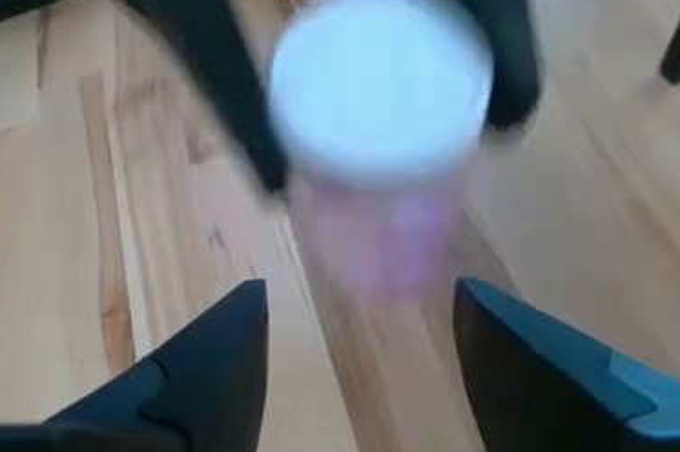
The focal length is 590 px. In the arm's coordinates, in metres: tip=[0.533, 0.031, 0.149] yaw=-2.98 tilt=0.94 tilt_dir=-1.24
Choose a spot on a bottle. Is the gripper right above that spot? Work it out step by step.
Bottle: pixel (380, 146)
Going straight down, the gripper lands at: (422, 448)
Offset right in the picture ≈ 0.006 m (measured parallel to the ground, though from here the point appears left of the landing spot)
Offset up in the picture ≈ 0.013 m
Picture right, in the arm's axes = (cos(yaw), sin(yaw)) = (cos(-2.98), sin(-2.98)) = (-0.987, -0.161)
Picture up, in the arm's axes = (-sin(yaw), cos(yaw)) = (0.161, -0.987)
Move = offset right × picture right + offset up × picture up = 0.006 × (-0.987, -0.161) + 0.013 × (0.161, -0.987) = (-0.004, -0.014) m
Target = tip + move = (0.533, 0.031) + (-0.004, -0.014) = (0.529, 0.017) m
Distance to move = √((-0.004)² + (-0.014)²) = 0.015 m
Lined up (within 0.02 m)? 0.015 < 0.02, so yes
